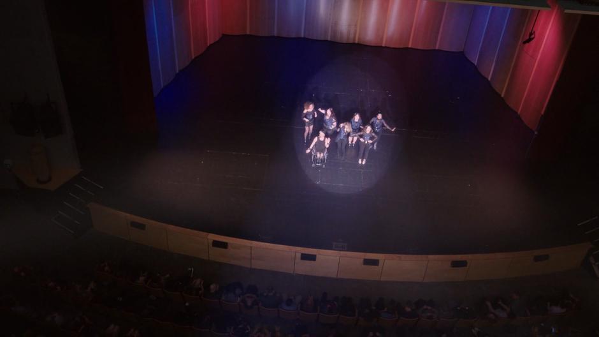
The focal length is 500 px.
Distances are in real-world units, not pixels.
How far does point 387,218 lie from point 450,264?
3.75 ft

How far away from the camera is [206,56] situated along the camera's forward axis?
11.7 m

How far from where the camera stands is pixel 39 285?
678cm

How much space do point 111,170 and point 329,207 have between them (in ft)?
11.9

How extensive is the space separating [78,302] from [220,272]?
6.36ft

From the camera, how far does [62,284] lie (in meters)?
6.74

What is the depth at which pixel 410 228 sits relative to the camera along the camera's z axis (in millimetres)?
7590

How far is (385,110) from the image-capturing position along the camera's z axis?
10016mm

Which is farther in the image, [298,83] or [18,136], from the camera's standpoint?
[298,83]

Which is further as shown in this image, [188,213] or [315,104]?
[315,104]

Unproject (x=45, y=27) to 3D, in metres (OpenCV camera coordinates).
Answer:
(-3.60, -1.99, 7.10)

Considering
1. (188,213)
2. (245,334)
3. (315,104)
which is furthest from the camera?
(315,104)

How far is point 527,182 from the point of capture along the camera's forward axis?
8633 mm

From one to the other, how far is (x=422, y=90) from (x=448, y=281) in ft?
16.0

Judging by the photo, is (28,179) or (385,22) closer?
(28,179)

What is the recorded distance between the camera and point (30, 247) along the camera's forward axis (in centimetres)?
754

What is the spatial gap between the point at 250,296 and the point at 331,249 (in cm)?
133

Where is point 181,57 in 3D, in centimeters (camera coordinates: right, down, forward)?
(-254, -240, 1082)

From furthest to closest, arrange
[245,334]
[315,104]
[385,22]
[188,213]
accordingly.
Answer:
[385,22], [315,104], [188,213], [245,334]

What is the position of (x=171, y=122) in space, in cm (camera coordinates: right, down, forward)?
(-237, -84, 924)

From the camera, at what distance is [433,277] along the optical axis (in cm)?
732

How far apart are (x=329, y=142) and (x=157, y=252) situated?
3.19 meters

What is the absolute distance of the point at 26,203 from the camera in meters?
8.25
